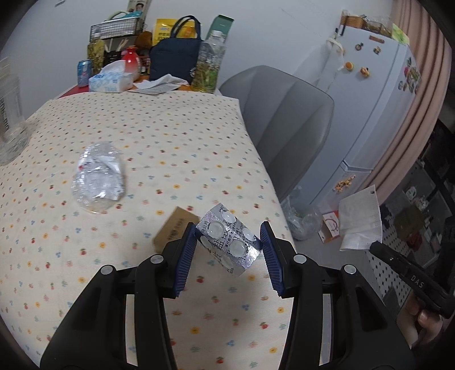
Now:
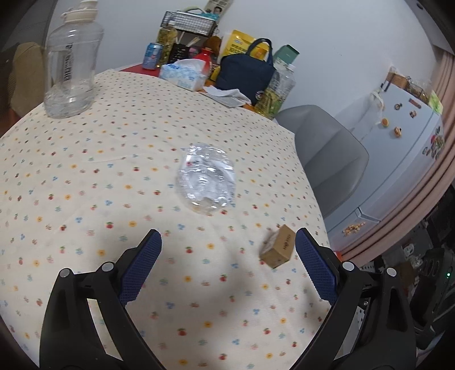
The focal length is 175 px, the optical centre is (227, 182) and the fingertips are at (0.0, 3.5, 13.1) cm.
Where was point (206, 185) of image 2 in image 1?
[96, 183]
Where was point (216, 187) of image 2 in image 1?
[105, 182]
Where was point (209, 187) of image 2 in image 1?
[99, 184]
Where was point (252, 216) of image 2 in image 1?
[153, 204]
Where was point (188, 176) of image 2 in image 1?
[82, 179]
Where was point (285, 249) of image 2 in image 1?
[170, 240]
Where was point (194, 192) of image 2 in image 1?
[87, 193]
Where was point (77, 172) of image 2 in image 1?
[16, 204]
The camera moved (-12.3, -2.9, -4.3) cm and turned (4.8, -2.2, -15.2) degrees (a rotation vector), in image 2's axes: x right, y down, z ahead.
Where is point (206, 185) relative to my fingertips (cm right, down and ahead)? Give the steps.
Match in image 1: (96, 183)
Lens distortion: too large to triangulate
Depth ≈ 21.6 cm
Right of the camera = (x − centre x) × depth / focal length = (206 − 227) × 21.6 / 175 = -2.6 cm
Down from the camera = (y − centre y) × depth / focal length = (185 − 182) × 21.6 / 175 = 0.4 cm
From the fingertips = (right, down, depth) − fingertips = (-2.6, 0.4, 21.6) − (0.0, 3.5, 13.1) = (-2.6, -3.1, 8.5) cm
Would the fingertips close on that exact spot? no
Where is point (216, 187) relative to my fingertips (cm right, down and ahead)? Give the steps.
Match in image 1: (105, 182)
Lens distortion: too large to triangulate
Depth ≈ 21.9 cm
Right of the camera = (x − centre x) × depth / focal length = (216 − 227) × 21.9 / 175 = -1.4 cm
Down from the camera = (y − centre y) × depth / focal length = (187 − 182) × 21.9 / 175 = 0.6 cm
From the fingertips = (right, down, depth) − fingertips = (-1.4, 0.6, 21.9) − (0.0, 3.5, 13.1) = (-1.4, -2.9, 8.8) cm
Would the fingertips close on that exact spot? no
